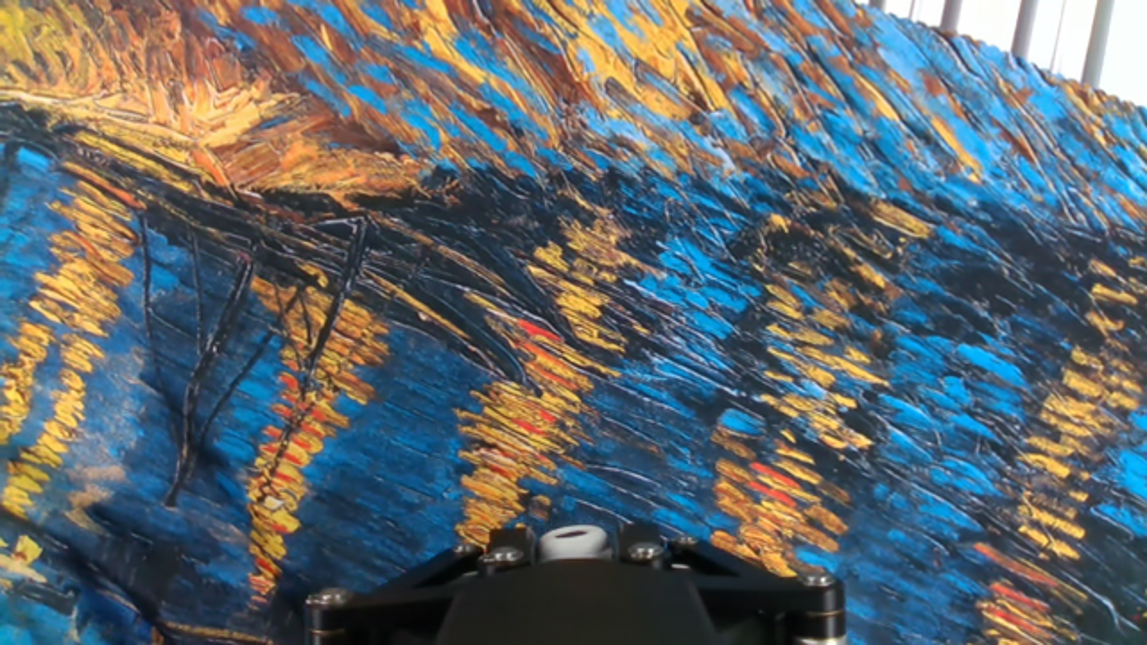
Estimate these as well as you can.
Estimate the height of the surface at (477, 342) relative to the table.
0.0 centimeters

